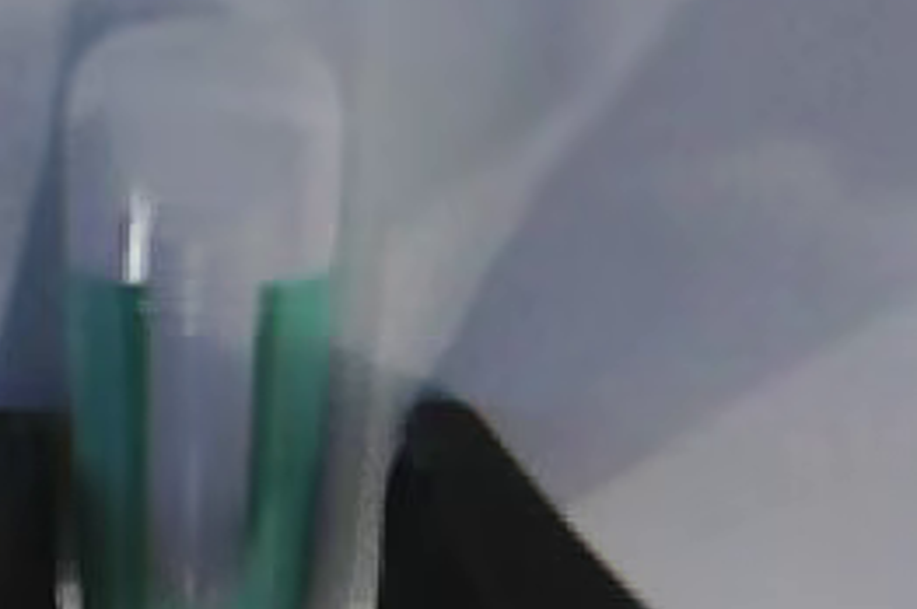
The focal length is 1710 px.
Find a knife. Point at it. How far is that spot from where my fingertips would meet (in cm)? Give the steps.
Where the fingertips would meet: at (206, 461), depth ≈ 12.1 cm
Knife: at (211, 383), depth ≈ 9.9 cm
Forward = object depth - fingertip depth = 9.9 - 12.1 = -2.2 cm
Right of the fingertips ≈ 0.1 cm
Down from the fingertips ≈ -0.9 cm
Distance = √(forward² + right² + down²) = √((-2.2)² + 0.1² + (-0.9)²) = 2.4 cm
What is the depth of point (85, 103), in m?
0.10
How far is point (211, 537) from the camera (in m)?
0.11
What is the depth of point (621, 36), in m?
0.10
